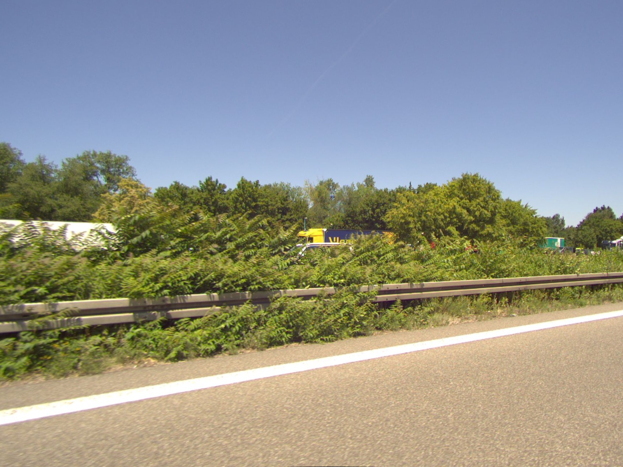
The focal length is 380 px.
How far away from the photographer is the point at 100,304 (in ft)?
15.9

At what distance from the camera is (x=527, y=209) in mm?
55639

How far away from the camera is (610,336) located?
5829 mm

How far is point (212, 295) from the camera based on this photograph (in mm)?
5548

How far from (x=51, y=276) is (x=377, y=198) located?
72.2 m

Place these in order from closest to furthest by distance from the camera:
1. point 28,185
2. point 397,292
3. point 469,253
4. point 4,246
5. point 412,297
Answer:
point 4,246 → point 397,292 → point 412,297 → point 469,253 → point 28,185

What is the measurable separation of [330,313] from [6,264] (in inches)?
163

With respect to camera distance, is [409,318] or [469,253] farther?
[469,253]

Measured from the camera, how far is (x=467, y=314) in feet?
24.5

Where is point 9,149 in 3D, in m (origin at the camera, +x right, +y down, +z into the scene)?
(-56.52, -15.22, 75.58)

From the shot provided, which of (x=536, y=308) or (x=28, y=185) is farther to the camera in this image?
(x=28, y=185)

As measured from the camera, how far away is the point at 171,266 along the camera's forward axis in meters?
5.59

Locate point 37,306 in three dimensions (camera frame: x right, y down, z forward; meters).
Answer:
(-3.12, 0.80, 4.55)

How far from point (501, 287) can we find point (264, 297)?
577 cm

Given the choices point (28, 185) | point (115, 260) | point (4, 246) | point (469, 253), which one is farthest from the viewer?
point (28, 185)

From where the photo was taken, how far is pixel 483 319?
279 inches

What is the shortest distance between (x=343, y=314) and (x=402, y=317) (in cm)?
124

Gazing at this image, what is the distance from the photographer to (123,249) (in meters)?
6.33

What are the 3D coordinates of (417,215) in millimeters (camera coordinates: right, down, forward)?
(12323, -1968, 43725)

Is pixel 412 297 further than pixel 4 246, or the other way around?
pixel 412 297

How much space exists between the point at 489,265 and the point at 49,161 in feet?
248

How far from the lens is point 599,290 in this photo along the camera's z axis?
33.4ft

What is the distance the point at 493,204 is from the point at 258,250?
41.4 m
